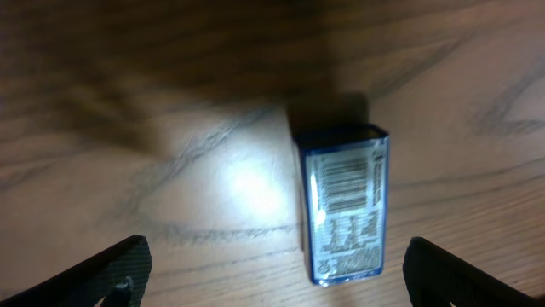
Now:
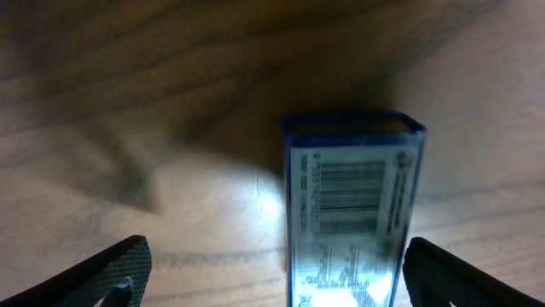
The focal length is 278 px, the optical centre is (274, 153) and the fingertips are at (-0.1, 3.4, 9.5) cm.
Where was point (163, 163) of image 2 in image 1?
[201, 155]
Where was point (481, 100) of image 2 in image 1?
[425, 120]
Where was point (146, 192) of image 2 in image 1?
[183, 179]
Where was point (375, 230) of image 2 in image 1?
[366, 205]
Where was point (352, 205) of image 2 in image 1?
[348, 189]
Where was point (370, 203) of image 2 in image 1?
[360, 186]
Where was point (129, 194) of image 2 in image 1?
[168, 181]
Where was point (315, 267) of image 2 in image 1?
[328, 237]
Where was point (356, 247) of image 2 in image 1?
[354, 219]
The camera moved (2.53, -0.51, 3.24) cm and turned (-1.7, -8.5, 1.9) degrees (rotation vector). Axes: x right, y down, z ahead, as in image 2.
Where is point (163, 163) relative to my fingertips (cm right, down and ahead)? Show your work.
Same point in image 1: (201, 155)
Lens distortion: small
With the camera's turn undone = (201, 155) rotated by (1.7, 8.5, -1.9) degrees = (244, 148)
Disparity in x = 244 - 163 = 81 px
Pixels from centre = 244 - 274 = -30 px
Depth = (focal length * move right - pixels from centre * move ahead) / disparity = (278 * 2.53 - (-30) * 3.24) / 81 = (703.34 - (-97.2)) / 81 = 800.54 / 81 = 9.9 cm
Right of the camera = (x - centre x) * depth / focal length = (163 - 274) * 9.9 / 278 = -4.0 cm
Down from the camera = (y - centre y) * depth / focal length = (163 - 153) * 9.9 / 278 = 0.4 cm
Offset = (right, down, depth) - fingertips = (-4.0, 0.4, 9.9) - (-0.1, 3.4, 9.5) = (-3.9, -3.0, 0.4) cm
Between the fingers? no
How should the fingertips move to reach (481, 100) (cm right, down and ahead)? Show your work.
Same point in image 1: (425, 120)
Lens distortion: small
With the camera's turn undone = (425, 120) rotated by (1.7, 8.5, -1.9) degrees = (483, 102)
Disparity in x = 483 - 481 = 2 px, too small to triangulate
Depth ≈ 8.9 cm
Right of the camera = (x - centre x) * depth / focal length = (481 - 274) * 8.9 / 278 = 6.6 cm
Down from the camera = (y - centre y) * depth / focal length = (100 - 153) * 8.9 / 278 = -1.7 cm
Offset = (right, down, depth) - fingertips = (6.6, -1.7, 8.9) - (-0.1, 3.4, 9.5) = (6.7, -5.1, -0.6) cm
Between the fingers? no
